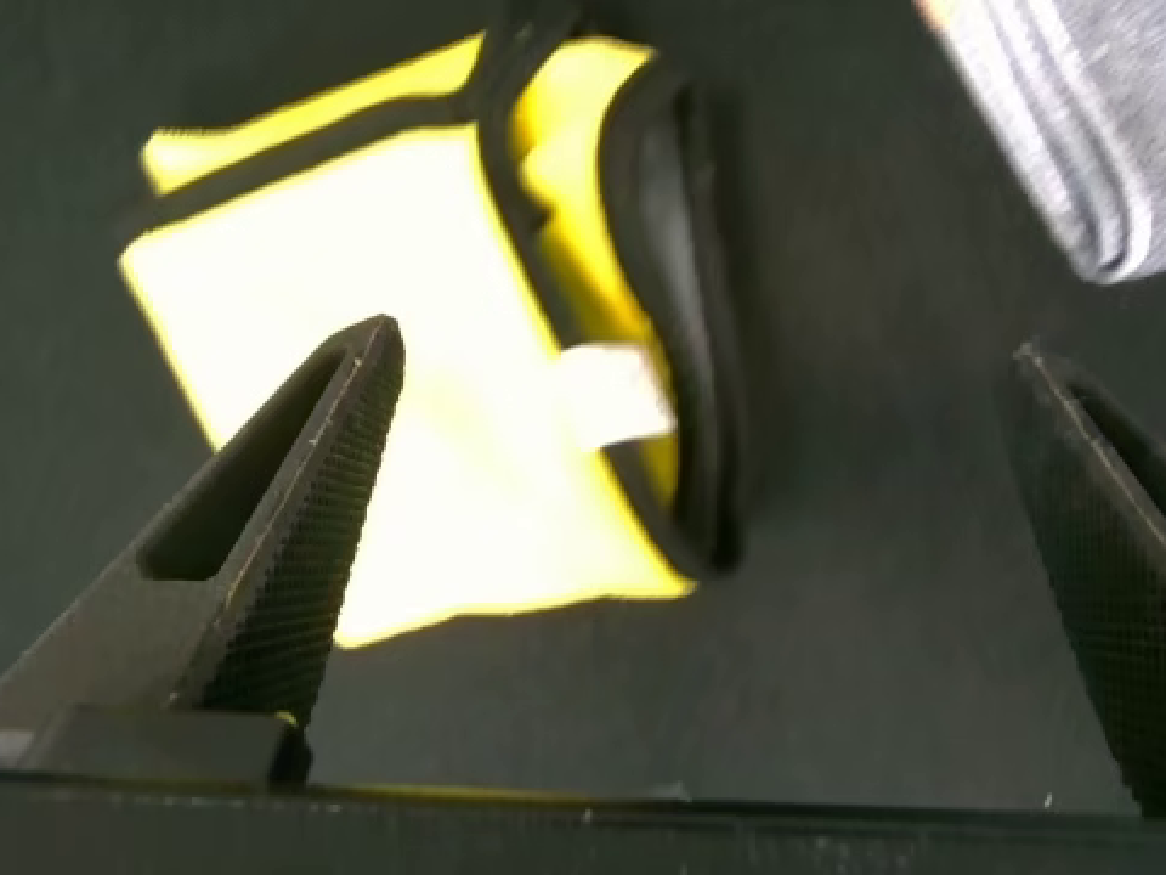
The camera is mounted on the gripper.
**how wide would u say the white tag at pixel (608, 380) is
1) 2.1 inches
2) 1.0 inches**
2)

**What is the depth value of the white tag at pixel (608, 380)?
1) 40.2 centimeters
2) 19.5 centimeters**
2)

